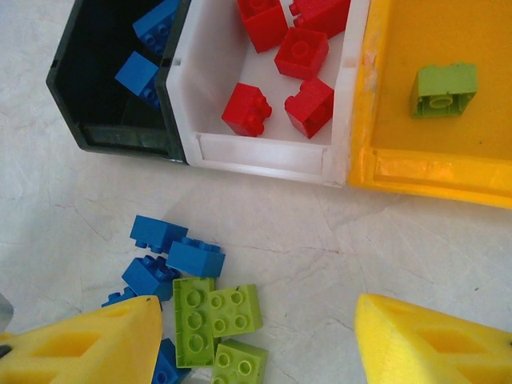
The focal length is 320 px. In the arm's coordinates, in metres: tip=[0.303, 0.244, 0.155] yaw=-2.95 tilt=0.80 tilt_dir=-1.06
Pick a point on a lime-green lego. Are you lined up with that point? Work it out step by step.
Lime-green lego: pixel (443, 90)
Going straight down, the gripper lands at: (318, 296)
Error right in the image: about 0.090 m
Error up in the image: about 0.123 m
Image right, in the arm's axes = (cos(yaw), sin(yaw)) = (cos(-2.95), sin(-2.95)) = (-0.982, -0.190)
Image up, in the arm's axes = (-sin(yaw), cos(yaw)) = (0.190, -0.982)
Move = error right * image right + error up * image up = 0.090 * (-0.982, -0.190) + 0.123 * (0.190, -0.982) = (-0.065, -0.138) m
Target = tip + move = (0.303, 0.244) + (-0.065, -0.138) = (0.238, 0.106) m
Length of the move = sqrt((-0.065)^2 + (-0.138)^2) = 0.153 m
Lined up (within 0.02 m)? 0.153 >= 0.02, so no
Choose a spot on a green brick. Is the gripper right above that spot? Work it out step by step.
Green brick: pixel (241, 362)
Going straight down, the gripper lands at: (318, 296)
Error right in the image: about -0.050 m
Error up in the image: about -0.041 m
Image right, in the arm's axes = (cos(yaw), sin(yaw)) = (cos(-2.95), sin(-2.95)) = (-0.982, -0.190)
Image up, in the arm's axes = (-sin(yaw), cos(yaw)) = (0.190, -0.982)
Move = error right * image right + error up * image up = -0.050 * (-0.982, -0.190) + (-0.041) * (0.190, -0.982) = (0.041, 0.050) m
Target = tip + move = (0.303, 0.244) + (0.041, 0.050) = (0.344, 0.294) m
Length of the move = sqrt(0.041^2 + 0.050^2) = 0.065 m
Lined up (within 0.02 m)? 0.065 >= 0.02, so no
